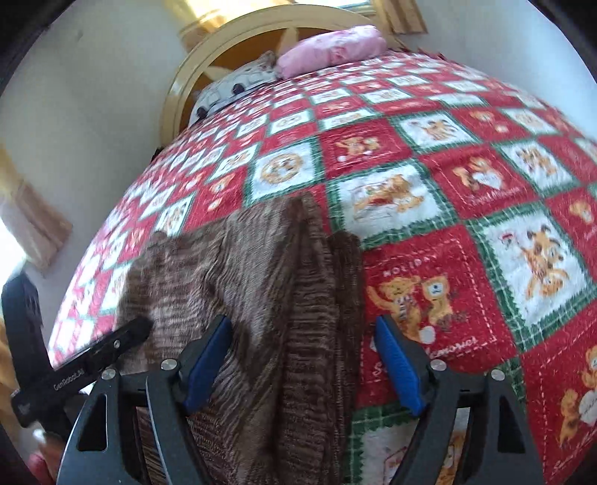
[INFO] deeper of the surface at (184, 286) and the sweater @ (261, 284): the surface at (184, 286)
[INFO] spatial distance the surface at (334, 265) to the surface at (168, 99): 182.9 cm
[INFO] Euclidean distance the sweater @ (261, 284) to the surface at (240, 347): 3.3 cm
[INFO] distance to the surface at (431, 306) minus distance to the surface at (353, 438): 2.4 cm
